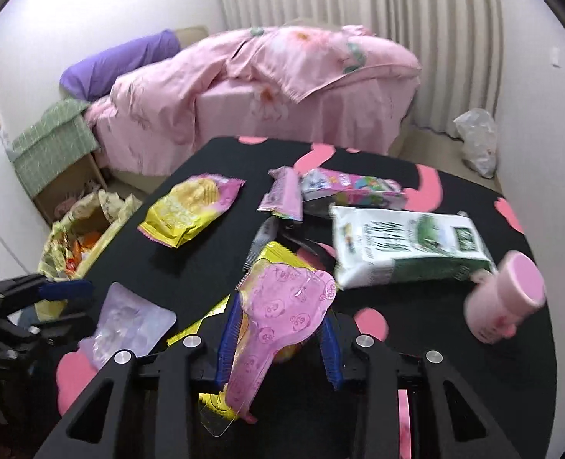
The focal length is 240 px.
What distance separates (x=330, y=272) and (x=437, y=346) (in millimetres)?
110

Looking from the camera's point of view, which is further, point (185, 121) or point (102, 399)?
point (185, 121)

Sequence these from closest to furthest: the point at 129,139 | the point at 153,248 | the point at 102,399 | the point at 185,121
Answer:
the point at 102,399, the point at 153,248, the point at 185,121, the point at 129,139

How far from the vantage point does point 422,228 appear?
0.598 feet

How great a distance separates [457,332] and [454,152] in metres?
1.829

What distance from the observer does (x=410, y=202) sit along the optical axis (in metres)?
0.254

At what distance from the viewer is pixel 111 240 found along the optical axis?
22.8cm

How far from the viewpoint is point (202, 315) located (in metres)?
0.167

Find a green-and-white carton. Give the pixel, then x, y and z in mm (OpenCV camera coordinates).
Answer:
(411, 245), at (105, 12, 174)

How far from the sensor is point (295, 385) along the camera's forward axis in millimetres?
131

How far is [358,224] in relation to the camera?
18.8cm

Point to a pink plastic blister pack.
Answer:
(277, 318)

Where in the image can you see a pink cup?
(507,298)

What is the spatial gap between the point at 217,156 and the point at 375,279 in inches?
11.25

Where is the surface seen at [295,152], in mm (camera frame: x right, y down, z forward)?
(19, -112, 334)

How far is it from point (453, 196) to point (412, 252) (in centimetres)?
17.8

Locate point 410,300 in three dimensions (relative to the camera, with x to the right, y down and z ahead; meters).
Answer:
(0.106, 0.057, 0.170)

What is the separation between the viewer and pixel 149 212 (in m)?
0.196

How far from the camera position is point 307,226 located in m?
0.228

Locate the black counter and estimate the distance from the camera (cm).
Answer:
(215, 256), 20.6 cm

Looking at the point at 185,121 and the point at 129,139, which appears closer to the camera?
the point at 185,121
